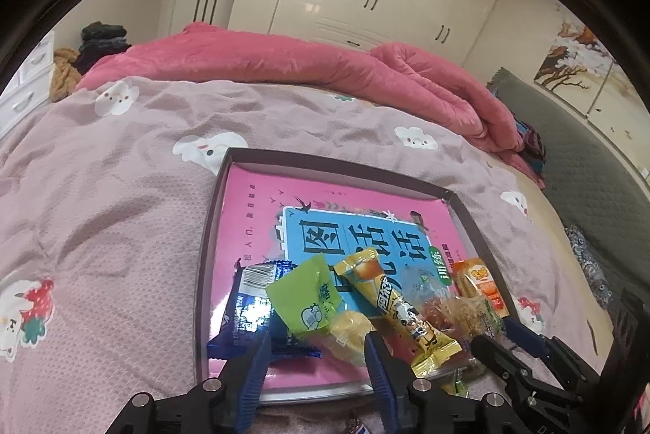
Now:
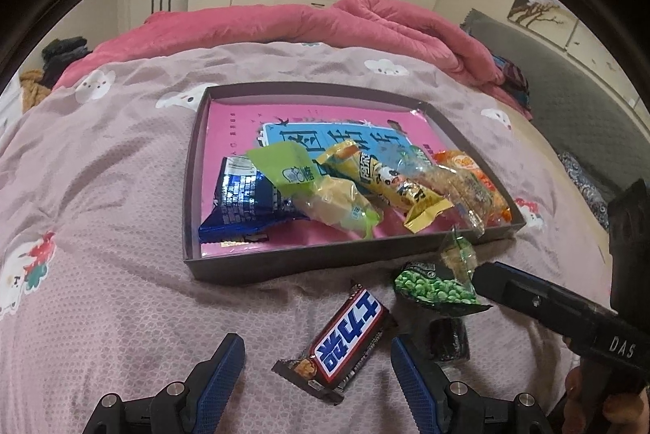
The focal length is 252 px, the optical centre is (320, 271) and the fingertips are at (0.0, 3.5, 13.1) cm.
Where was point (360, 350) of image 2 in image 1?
out of view
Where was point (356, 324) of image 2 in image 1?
out of view
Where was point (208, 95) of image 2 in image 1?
[230, 158]
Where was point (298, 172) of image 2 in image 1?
[317, 311]
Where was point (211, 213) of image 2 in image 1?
[221, 329]
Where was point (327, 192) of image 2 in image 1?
[343, 332]
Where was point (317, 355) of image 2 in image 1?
out of view
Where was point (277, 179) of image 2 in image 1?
[295, 325]
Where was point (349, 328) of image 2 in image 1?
out of view
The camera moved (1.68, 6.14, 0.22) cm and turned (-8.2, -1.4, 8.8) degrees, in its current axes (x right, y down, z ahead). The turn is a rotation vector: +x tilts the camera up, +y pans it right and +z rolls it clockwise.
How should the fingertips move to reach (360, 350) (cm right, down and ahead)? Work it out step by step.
Match in image 1: out of view, so can't triangulate
Estimated depth: about 12.4 cm
Right of the camera: about 2.1 cm
Down from the camera: about 4.0 cm
From the fingertips = (right, down, depth) - fingertips = (2.1, 4.0, 12.4) - (0.0, 3.5, 13.1) = (2.1, 0.5, -0.7) cm
Would the fingertips close on that exact spot? maybe
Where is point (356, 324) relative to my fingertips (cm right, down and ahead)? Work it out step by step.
Match in image 1: out of view, so can't triangulate
Estimated depth: about 13.2 cm
Right of the camera = (x - centre x) * depth / focal length = (356 - 320) * 13.2 / 252 = 1.9 cm
Down from the camera = (y - centre y) * depth / focal length = (324 - 271) * 13.2 / 252 = 2.8 cm
From the fingertips = (right, down, depth) - fingertips = (1.9, 2.8, 13.2) - (0.0, 3.5, 13.1) = (1.9, -0.7, 0.1) cm
Would the fingertips close on that exact spot? yes
